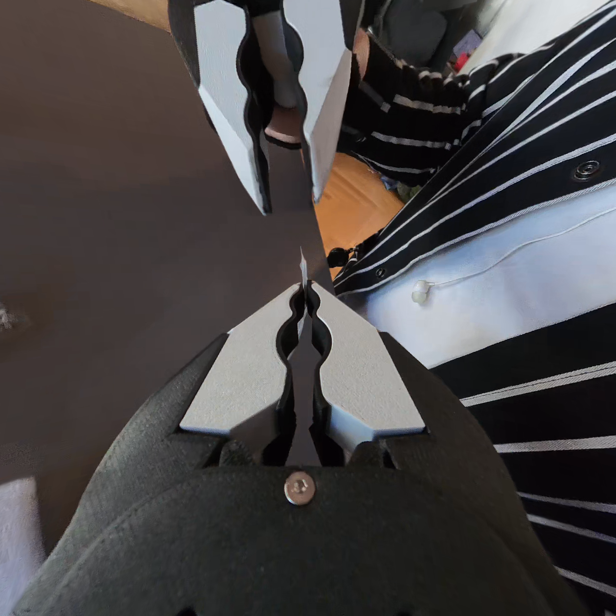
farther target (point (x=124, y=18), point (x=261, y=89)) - point (x=124, y=18)
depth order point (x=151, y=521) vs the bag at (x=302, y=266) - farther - the bag at (x=302, y=266)
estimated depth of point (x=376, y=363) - 8.3 cm
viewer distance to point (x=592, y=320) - 14.3 cm
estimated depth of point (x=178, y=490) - 5.0 cm
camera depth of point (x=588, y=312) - 14.5 cm
